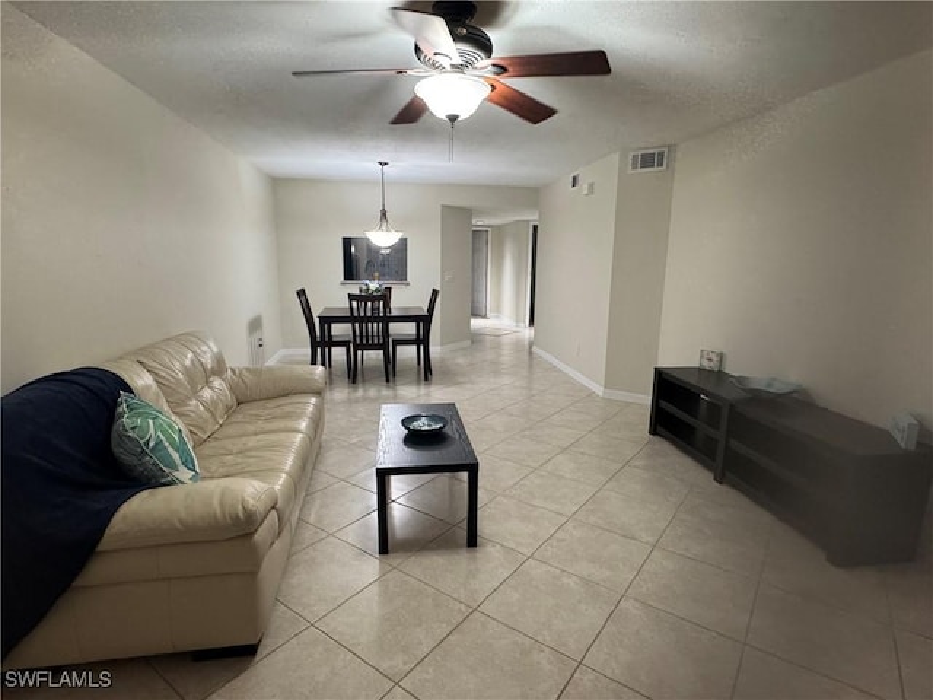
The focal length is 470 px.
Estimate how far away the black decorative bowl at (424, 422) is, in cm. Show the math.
Edges: (401, 424), (446, 424)
Actual size: about 24.0 cm
Apparent size = 446 - 401 = 45 px
Depth = focal length * actual size / apparent size = 470 * 24.0 / 45 = 250.7 cm
